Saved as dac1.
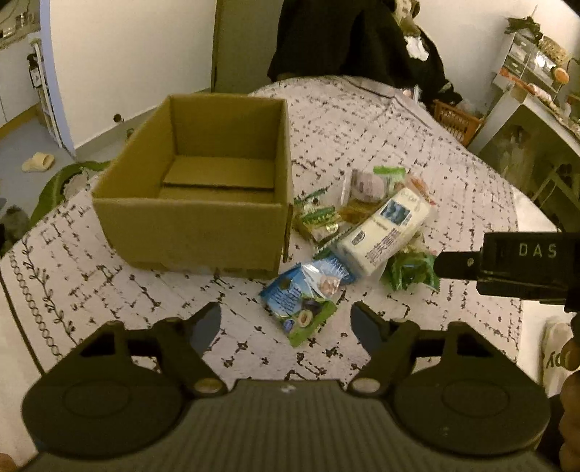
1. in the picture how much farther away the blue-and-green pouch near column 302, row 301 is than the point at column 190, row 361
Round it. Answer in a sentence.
Along the depth axis, the blue-and-green pouch near column 302, row 301 lies beyond the point at column 190, row 361 by 6 inches.
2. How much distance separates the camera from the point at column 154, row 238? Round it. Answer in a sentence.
The point at column 154, row 238 lies at roughly 8 inches from the camera.
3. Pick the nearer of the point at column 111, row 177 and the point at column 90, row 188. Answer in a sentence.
In the comparison between the point at column 111, row 177 and the point at column 90, row 188, the closer to the camera is the point at column 111, row 177.
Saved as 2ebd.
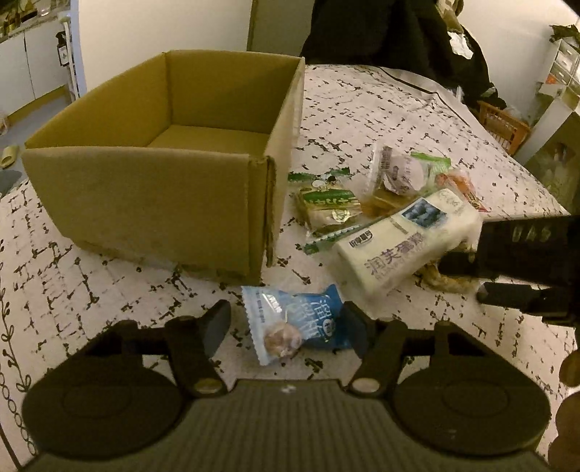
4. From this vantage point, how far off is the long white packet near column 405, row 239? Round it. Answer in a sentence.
The long white packet near column 405, row 239 appears at a camera distance of 6 inches.
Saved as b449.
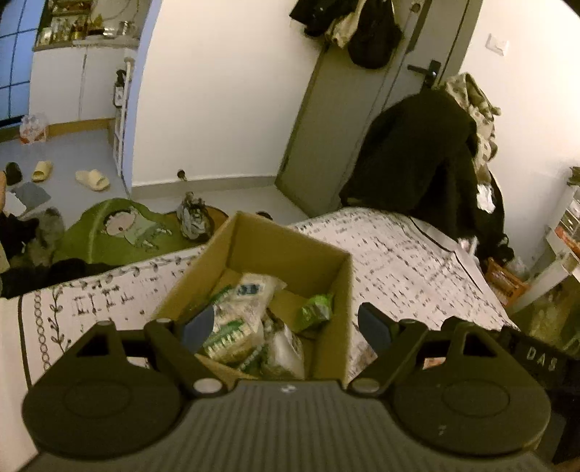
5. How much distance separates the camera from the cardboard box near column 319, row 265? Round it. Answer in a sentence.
The range from the camera to the cardboard box near column 319, row 265 is 13 inches.
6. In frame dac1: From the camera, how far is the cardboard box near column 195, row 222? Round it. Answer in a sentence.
From the lens, the cardboard box near column 195, row 222 is about 7 inches away.
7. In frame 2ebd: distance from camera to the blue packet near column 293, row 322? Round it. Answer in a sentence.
The z-distance from the camera to the blue packet near column 293, row 322 is 5 inches.
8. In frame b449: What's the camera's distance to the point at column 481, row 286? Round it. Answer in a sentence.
Seen from the camera, the point at column 481, row 286 lies at a depth of 21 inches.
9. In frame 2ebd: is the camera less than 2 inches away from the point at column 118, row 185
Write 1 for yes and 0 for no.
0
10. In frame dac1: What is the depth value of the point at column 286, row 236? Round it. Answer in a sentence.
The depth of the point at column 286, row 236 is 8 inches.
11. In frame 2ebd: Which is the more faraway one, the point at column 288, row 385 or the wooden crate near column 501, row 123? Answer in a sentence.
Of the point at column 288, row 385 and the wooden crate near column 501, row 123, the one farther from the camera is the wooden crate near column 501, row 123.
